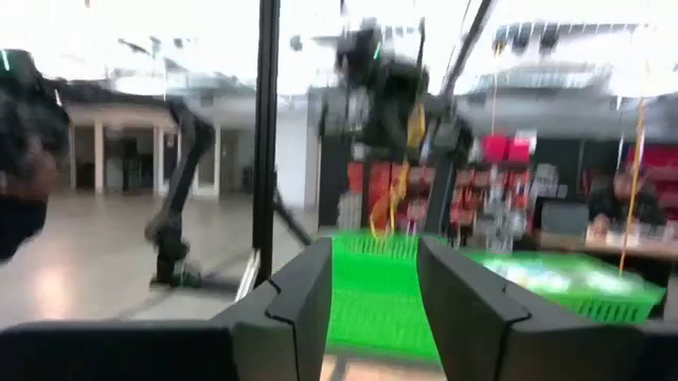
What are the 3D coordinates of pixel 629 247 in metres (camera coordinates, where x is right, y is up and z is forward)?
(1.569, -0.300, 1.825)

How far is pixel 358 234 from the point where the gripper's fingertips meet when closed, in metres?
0.377

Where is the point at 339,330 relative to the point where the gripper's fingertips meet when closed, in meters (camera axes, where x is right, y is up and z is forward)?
(-0.011, -0.098, 0.177)

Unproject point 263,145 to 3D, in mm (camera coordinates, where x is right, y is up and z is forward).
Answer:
(-162, 97, 716)

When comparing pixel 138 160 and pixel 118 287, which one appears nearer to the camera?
pixel 118 287

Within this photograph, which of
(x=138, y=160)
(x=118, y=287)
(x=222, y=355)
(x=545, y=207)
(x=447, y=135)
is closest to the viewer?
(x=222, y=355)

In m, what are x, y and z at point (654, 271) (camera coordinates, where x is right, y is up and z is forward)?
(1.936, -0.492, 2.078)

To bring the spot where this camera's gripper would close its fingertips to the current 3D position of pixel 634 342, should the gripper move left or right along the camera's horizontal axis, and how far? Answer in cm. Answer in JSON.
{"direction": "right", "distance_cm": 2.0}

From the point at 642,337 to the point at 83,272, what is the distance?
3870mm

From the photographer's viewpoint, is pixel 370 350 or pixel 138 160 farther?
pixel 138 160

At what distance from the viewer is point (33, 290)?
2627mm

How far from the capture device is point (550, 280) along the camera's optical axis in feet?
1.033

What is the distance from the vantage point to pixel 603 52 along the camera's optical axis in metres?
3.704

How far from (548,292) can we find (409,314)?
0.126 meters

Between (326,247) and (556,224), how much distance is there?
2.216 m

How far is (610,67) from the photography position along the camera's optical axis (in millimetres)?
3743

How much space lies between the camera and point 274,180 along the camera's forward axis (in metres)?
0.738

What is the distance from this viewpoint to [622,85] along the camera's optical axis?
374.1cm

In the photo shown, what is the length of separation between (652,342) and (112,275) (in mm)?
3680

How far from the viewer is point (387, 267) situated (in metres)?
0.375

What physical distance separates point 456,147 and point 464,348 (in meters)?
0.395

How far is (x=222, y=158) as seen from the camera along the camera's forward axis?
498.4 cm

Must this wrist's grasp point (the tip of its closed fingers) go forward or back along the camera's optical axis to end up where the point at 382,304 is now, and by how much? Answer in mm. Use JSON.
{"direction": "forward", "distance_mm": 163}

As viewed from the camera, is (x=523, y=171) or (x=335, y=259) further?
(x=523, y=171)

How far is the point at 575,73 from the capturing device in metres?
3.825

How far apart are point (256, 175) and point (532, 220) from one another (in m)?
1.920

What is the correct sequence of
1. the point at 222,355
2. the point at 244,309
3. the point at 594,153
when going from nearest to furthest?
the point at 222,355
the point at 244,309
the point at 594,153
